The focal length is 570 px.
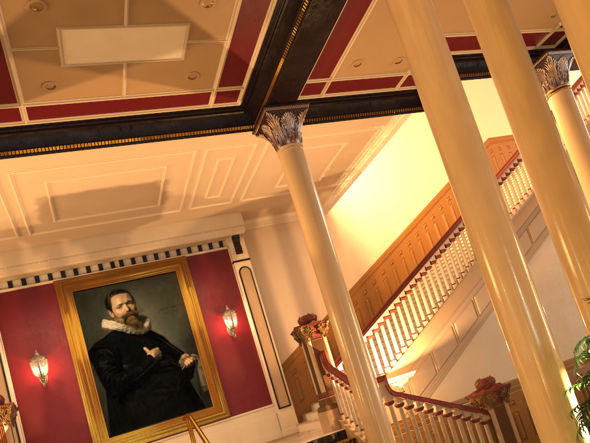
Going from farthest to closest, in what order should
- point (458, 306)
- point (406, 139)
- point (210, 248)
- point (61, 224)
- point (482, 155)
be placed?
point (406, 139)
point (210, 248)
point (61, 224)
point (458, 306)
point (482, 155)

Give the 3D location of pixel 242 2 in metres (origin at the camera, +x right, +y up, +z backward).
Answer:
(-0.57, 2.24, -6.44)

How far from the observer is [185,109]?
25.9 feet

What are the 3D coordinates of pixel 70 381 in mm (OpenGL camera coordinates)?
(-4122, -2962, -10449)

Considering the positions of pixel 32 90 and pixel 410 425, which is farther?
pixel 410 425

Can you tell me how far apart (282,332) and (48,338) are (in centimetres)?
460

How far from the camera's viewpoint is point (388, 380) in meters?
7.58

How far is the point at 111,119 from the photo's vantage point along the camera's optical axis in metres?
7.62

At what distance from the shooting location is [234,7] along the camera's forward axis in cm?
646

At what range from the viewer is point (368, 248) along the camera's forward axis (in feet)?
44.8

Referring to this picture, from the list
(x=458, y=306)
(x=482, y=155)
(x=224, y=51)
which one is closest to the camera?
(x=482, y=155)

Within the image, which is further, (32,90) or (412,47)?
(32,90)

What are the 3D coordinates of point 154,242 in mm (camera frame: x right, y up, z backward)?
(-2784, -443, -11567)

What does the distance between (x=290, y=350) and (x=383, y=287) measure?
280 cm

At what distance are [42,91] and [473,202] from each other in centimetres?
496

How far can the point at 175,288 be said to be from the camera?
1168cm

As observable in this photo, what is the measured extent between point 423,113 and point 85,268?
373 inches

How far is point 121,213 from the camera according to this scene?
10.7 meters

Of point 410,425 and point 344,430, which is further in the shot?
point 410,425

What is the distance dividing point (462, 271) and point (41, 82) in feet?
22.1

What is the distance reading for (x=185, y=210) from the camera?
1143cm

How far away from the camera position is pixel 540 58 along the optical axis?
29.0 feet

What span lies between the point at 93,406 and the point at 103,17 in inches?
278
